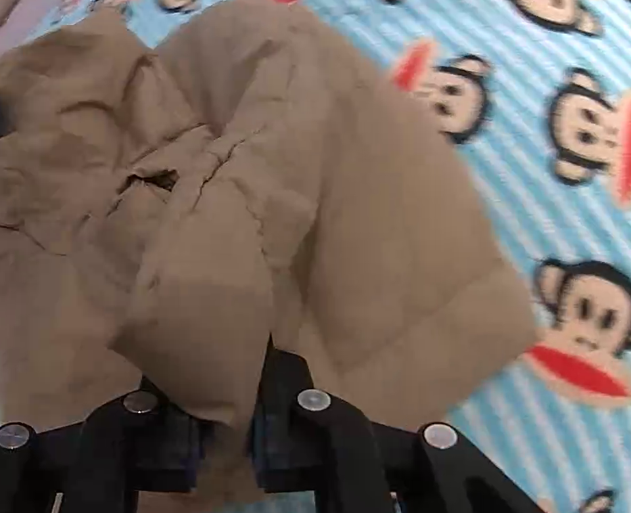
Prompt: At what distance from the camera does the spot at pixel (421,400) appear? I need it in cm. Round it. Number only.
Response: 18

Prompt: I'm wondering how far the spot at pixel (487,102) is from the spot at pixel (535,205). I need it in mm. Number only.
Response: 69

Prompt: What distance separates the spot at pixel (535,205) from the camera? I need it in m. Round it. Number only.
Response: 0.21

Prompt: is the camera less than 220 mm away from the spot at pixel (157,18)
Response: no

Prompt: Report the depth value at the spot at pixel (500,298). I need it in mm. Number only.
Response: 183

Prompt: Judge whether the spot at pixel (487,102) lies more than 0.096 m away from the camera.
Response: yes

